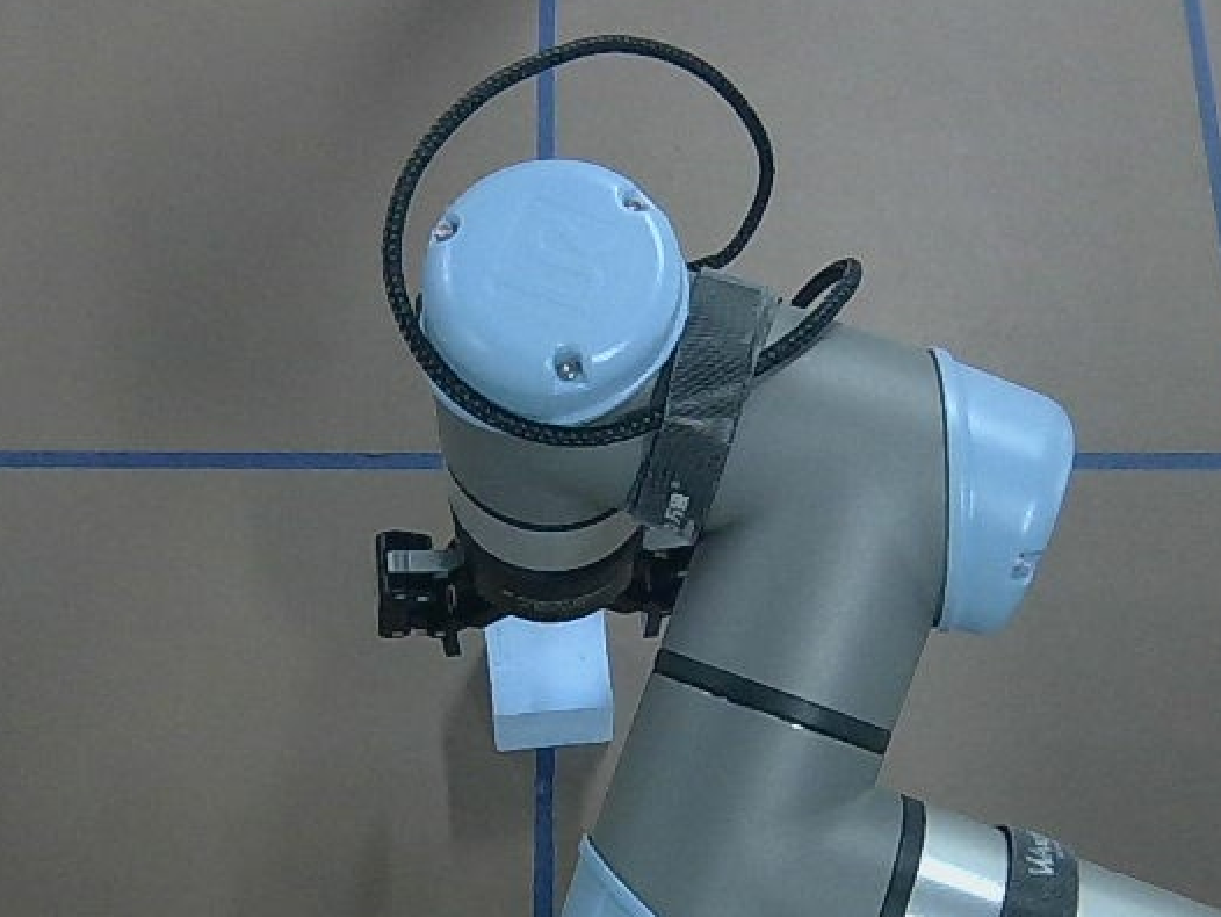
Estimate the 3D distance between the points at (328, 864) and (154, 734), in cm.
11.7
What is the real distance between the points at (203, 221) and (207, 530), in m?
0.197
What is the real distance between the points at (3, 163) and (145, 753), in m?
0.384
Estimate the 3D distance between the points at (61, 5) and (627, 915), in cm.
79.8
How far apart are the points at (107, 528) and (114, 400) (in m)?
0.077
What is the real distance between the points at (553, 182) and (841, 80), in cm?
60.0
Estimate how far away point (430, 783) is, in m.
0.832
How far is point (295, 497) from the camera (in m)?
0.893
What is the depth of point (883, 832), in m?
0.467
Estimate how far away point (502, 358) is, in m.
0.442
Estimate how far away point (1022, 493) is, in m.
0.456
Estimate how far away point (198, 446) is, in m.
0.901
